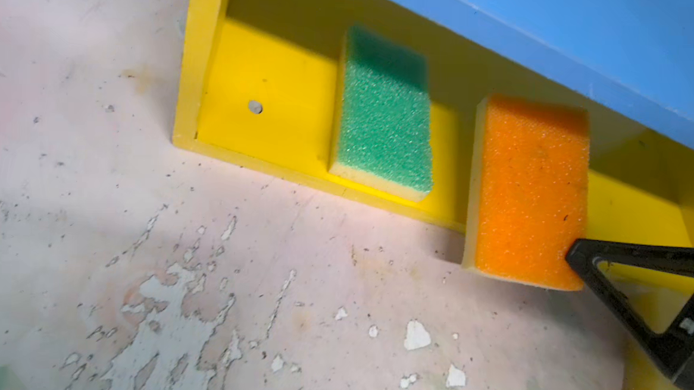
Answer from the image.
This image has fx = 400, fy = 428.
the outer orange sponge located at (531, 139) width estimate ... 0.071 m.
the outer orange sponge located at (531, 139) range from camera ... 0.246 m.
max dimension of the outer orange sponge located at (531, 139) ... 0.107 m.
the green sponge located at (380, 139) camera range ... 0.266 m.
